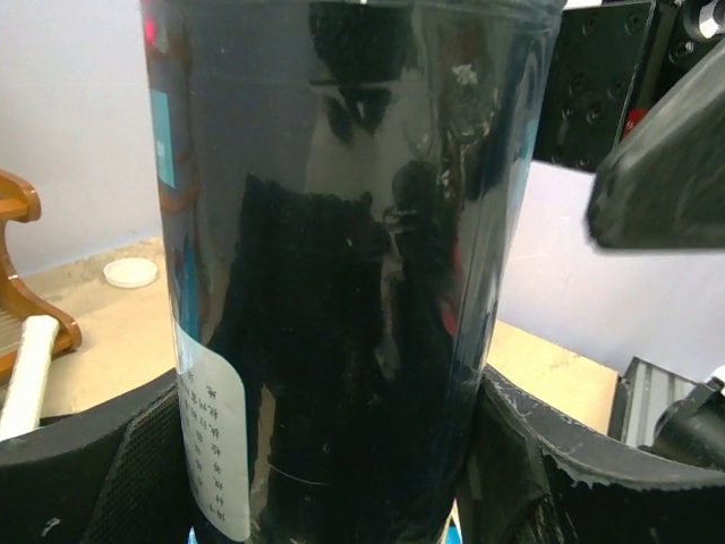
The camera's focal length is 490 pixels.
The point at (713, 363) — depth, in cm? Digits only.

63.4

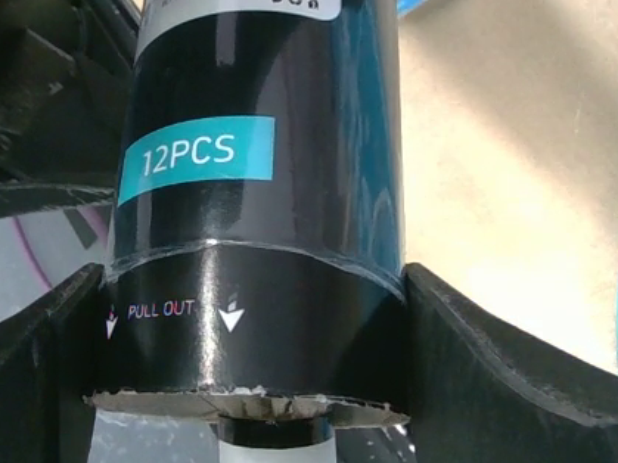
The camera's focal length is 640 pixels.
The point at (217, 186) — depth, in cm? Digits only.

11.6

